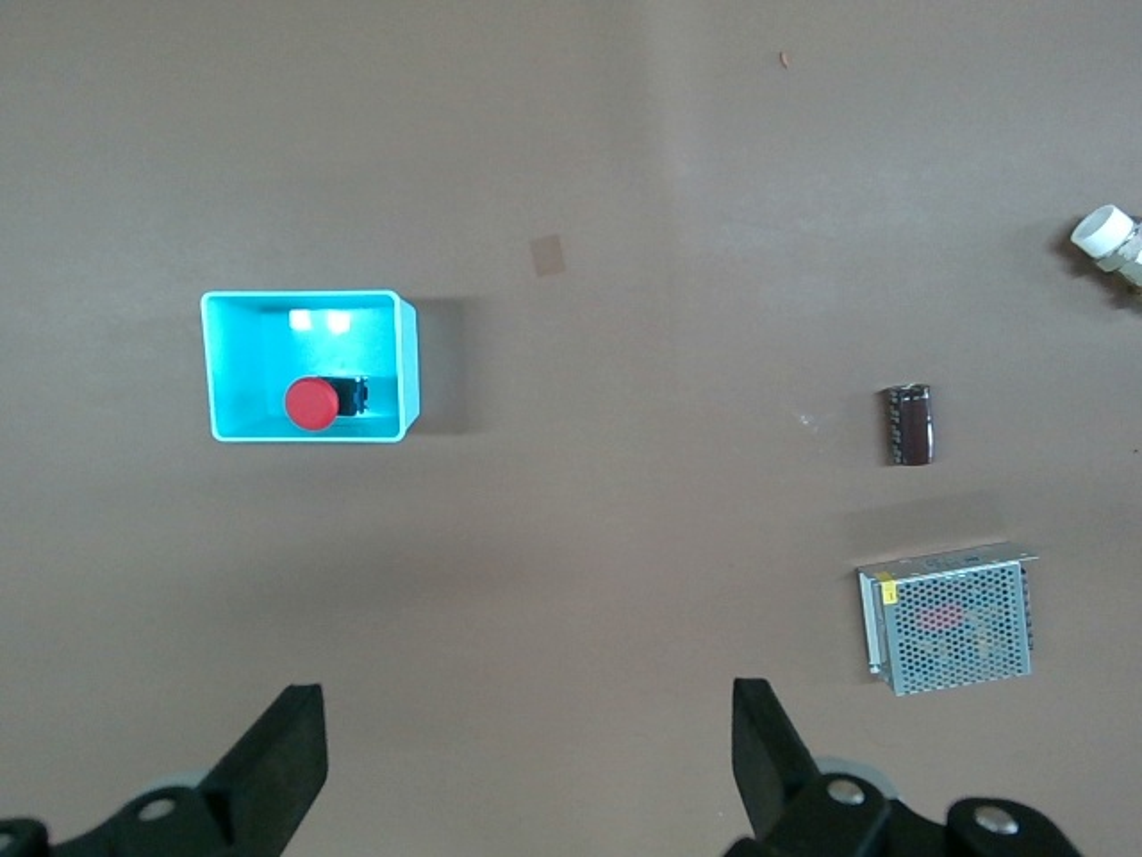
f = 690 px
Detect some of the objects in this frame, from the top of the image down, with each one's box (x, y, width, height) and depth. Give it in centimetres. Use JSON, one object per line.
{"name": "clear bottle white cap", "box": [1071, 205, 64, 54], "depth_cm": 49.9}
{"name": "blue plastic box", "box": [202, 291, 217, 152], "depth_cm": 55.5}
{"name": "black cylindrical capacitor", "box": [885, 384, 48, 82], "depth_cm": 53.5}
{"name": "metal power supply", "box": [856, 543, 181, 153], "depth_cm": 54.2}

